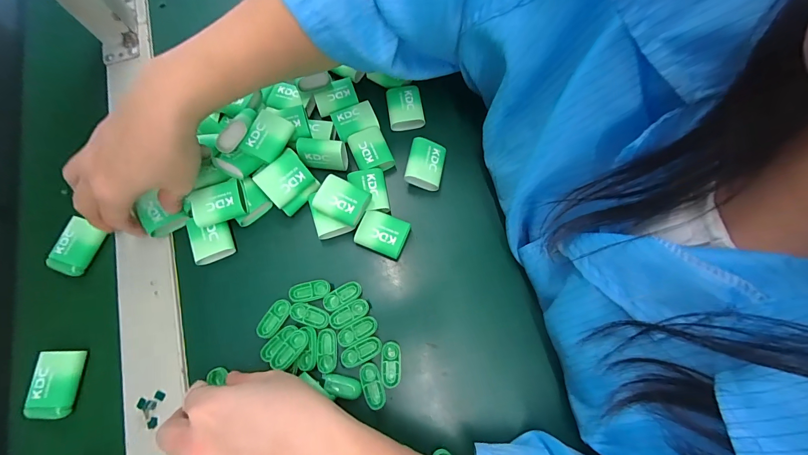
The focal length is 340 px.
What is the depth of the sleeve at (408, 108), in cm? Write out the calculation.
Endpoints: (400, 86), (408, 130)
True size ≈ 4.6 cm
Apparent size = √((408 - 400)² + (130 - 86)²) = 45 px
Depth = focal length · true size / apparent size = 340 · 4.6 / 45 = 34.8 cm
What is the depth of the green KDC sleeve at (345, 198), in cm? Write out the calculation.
Endpoints: (318, 189), (364, 213)
True size ≈ 4.6 cm
Apparent size = √((364 - 318)² + (213 - 189)²) = 52 px
Depth = focal length · true size / apparent size = 340 · 4.6 / 52 = 30.1 cm
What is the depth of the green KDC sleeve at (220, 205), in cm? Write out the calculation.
Endpoints: (191, 210), (242, 195)
True size ≈ 4.7 cm
Apparent size = √((242 - 191)² + (210 - 195)²) = 53 px
Depth = focal length · true size / apparent size = 340 · 4.7 / 53 = 30.2 cm
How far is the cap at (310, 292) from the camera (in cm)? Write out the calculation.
Endpoints: (288, 296), (331, 286)
True size ≈ 3.8 cm
Apparent size = √((331 - 288)² + (296 - 286)²) = 44 px
Depth = focal length · true size / apparent size = 340 · 3.8 / 44 = 29.4 cm
